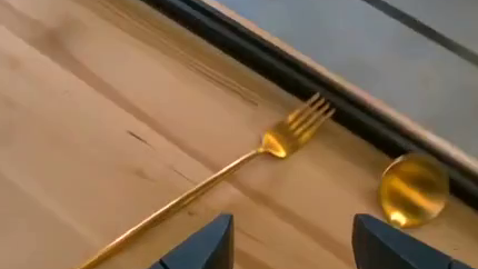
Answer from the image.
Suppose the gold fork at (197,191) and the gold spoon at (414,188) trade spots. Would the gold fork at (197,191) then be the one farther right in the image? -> yes
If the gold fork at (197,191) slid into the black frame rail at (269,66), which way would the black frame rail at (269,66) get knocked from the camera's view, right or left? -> right
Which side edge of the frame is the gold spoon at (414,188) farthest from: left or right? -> left
